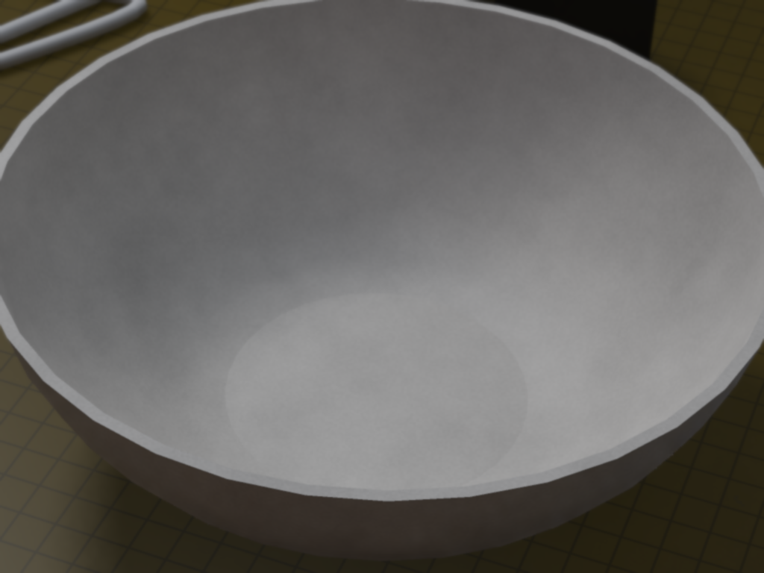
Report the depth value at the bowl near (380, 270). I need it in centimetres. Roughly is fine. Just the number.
55

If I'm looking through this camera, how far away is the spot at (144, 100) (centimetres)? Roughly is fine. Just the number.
53

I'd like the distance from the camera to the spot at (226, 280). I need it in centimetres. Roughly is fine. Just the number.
54

